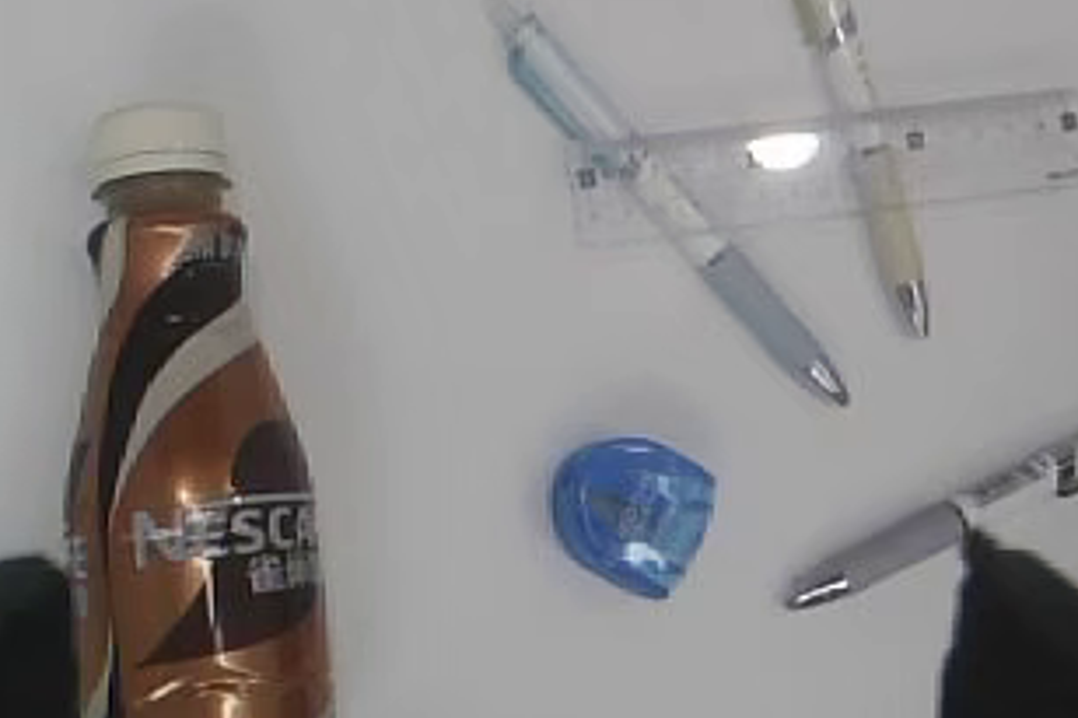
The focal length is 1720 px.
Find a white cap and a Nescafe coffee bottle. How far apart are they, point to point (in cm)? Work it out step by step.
White cap: pixel (141, 138), depth ~ 40.3 cm
Nescafe coffee bottle: pixel (194, 579), depth ~ 37.3 cm
Offset in the image plane ~ 9.9 cm
Depth offset = 40.3 - 37.3 = 3.0 cm
Total distance = sqrt(offset in the image plane**2 + depth offset**2) = sqrt(9.9**2 + 3.0**2) = 10.3 cm
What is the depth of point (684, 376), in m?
0.469
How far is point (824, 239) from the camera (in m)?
0.487
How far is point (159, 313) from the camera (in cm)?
39.3
